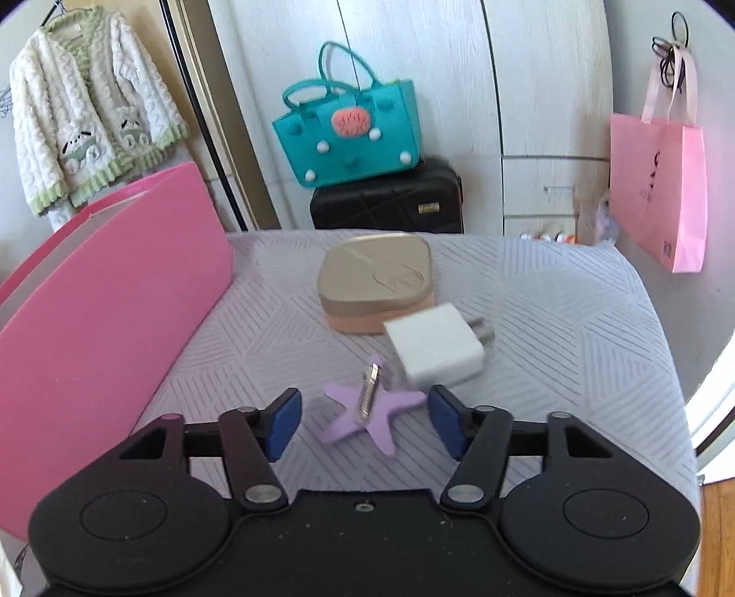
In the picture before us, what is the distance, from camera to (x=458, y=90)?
710 mm

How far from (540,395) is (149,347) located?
23.8 centimetres

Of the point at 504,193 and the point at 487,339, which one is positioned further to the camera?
the point at 504,193

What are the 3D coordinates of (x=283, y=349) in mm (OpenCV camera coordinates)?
(-50, 20, 213)

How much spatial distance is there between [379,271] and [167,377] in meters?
0.164

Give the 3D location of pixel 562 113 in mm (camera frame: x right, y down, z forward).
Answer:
(534, -549, 679)

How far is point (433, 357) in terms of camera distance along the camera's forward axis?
0.523 feet

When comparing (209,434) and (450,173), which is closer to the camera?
(209,434)

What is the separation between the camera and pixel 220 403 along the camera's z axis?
0.188 metres

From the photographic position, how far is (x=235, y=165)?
3.533ft

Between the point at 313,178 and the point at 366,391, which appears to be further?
the point at 313,178

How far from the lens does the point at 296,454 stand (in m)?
0.155

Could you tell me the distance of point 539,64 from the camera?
23.73 inches

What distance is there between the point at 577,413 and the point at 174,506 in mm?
165

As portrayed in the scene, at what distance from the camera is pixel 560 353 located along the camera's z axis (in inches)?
6.54

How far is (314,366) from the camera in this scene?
19.7cm

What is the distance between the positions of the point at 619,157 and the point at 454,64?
45.9cm

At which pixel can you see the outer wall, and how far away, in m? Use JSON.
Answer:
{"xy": [106, 294], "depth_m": 0.164}
